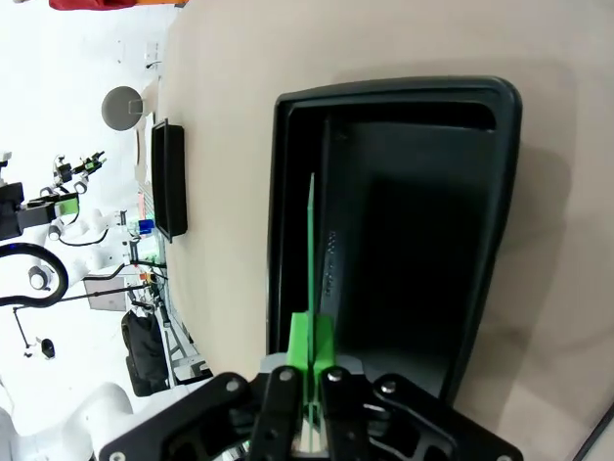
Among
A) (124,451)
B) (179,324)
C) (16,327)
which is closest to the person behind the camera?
(124,451)

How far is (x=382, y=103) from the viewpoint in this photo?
0.431ft

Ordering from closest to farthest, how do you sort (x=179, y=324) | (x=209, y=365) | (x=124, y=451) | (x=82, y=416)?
(x=124, y=451) < (x=209, y=365) < (x=82, y=416) < (x=179, y=324)

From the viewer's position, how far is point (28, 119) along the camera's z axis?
2.159 meters

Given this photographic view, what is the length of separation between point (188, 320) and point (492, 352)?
1.931 feet

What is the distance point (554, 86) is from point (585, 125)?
1.8 centimetres

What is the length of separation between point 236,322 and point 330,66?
0.962 ft

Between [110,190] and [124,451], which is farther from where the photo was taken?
[110,190]

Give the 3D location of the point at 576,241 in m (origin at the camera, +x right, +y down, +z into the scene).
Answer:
(0.092, 0.003, 0.094)

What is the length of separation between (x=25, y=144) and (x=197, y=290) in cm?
287.7

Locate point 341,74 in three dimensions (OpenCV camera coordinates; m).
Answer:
(0.020, -0.090, 0.187)

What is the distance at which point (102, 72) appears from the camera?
2.468 meters

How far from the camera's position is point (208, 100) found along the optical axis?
1.266ft

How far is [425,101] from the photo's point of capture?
0.371 ft

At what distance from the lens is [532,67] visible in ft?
0.322

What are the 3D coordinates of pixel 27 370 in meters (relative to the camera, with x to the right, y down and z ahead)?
(-2.522, 1.241, 2.241)

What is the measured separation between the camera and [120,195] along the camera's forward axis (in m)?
2.783

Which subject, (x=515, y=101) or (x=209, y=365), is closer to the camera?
(x=515, y=101)

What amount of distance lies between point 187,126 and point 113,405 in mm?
602

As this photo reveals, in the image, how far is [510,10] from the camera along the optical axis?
0.098m

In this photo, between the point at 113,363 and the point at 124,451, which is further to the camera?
the point at 113,363

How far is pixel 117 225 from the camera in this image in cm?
225.5

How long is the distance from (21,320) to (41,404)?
1178mm
